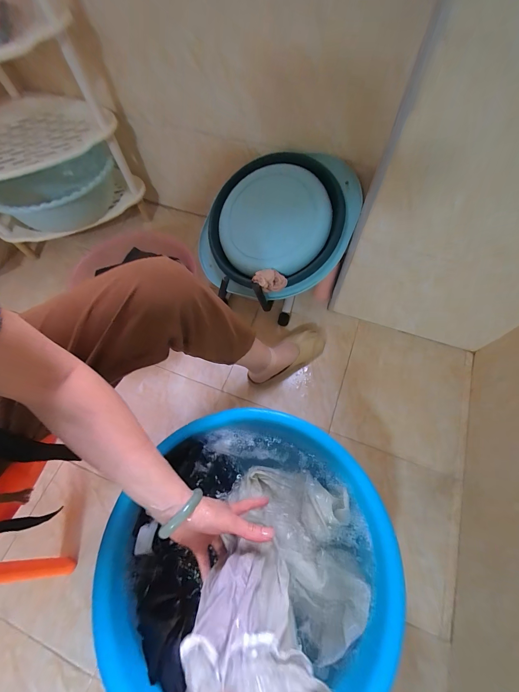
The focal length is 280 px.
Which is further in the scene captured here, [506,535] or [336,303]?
[336,303]

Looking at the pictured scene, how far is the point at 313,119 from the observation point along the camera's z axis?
69.9 centimetres

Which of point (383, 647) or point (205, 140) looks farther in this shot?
point (205, 140)

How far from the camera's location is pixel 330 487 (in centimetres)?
54.2

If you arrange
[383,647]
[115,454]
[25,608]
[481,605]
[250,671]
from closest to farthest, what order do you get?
[250,671] → [115,454] → [383,647] → [481,605] → [25,608]

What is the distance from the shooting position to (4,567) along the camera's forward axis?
1.631 ft

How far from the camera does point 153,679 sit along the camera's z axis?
16.87 inches

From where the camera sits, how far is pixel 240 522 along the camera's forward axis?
35.7 cm

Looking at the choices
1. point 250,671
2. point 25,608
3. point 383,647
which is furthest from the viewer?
point 25,608

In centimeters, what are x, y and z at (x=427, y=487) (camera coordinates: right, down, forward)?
(39.3, 33.1, 65.1)

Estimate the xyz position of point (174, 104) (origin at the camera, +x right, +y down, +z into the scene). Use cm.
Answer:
(-21.7, -61.7, 71.2)

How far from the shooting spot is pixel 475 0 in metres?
0.35

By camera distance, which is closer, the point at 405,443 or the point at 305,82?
the point at 305,82

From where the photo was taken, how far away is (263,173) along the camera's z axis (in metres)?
0.69

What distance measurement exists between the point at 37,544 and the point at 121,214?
97.0 centimetres

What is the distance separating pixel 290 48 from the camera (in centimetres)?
50.4

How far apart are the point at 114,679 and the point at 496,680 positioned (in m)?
0.59

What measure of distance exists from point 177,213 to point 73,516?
3.261 ft

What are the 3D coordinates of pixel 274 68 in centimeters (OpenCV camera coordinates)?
(3.1, -59.3, 59.4)

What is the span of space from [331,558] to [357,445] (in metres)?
0.26

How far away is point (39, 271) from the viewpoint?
953mm

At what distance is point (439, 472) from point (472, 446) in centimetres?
10.5

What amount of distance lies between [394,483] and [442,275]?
492 millimetres
